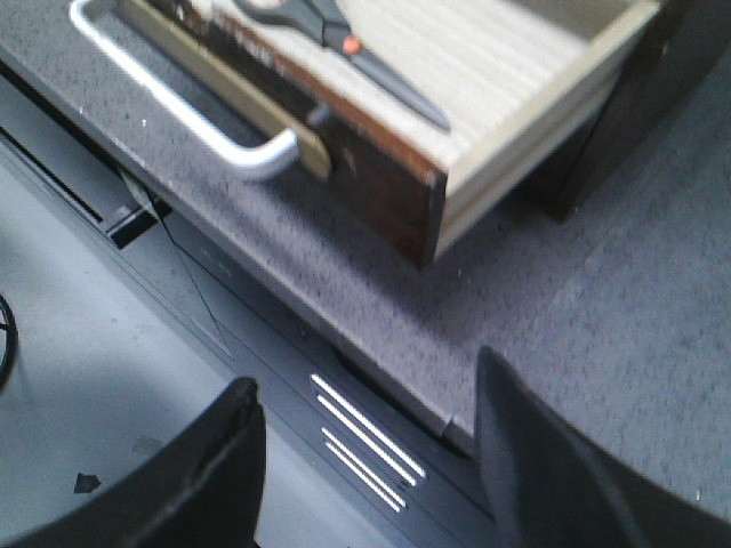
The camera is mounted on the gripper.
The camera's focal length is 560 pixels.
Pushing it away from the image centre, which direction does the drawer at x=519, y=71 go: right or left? Right.
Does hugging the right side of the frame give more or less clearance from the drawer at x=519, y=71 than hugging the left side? Less.
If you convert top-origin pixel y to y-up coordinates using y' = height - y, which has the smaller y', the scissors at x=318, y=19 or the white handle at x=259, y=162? The white handle.
